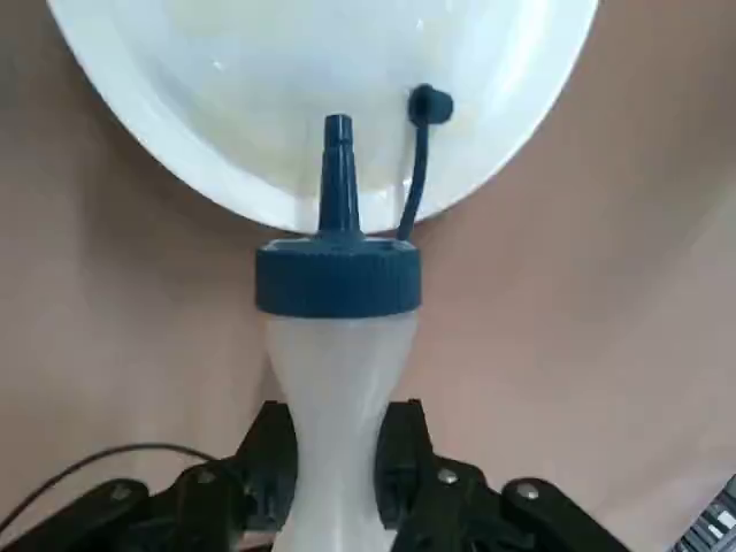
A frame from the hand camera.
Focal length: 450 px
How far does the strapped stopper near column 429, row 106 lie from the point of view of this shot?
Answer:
Around 17.7 centimetres.
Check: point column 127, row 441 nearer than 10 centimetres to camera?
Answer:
No
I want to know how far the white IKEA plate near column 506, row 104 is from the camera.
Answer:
I'd say 18.3 centimetres.
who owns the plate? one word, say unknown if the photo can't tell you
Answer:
Unknown
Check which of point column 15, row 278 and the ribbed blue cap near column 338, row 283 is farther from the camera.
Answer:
Point column 15, row 278 is further away.
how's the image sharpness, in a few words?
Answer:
a bit soft and grainy
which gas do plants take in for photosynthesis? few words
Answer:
carbon dioxide
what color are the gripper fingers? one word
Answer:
Black
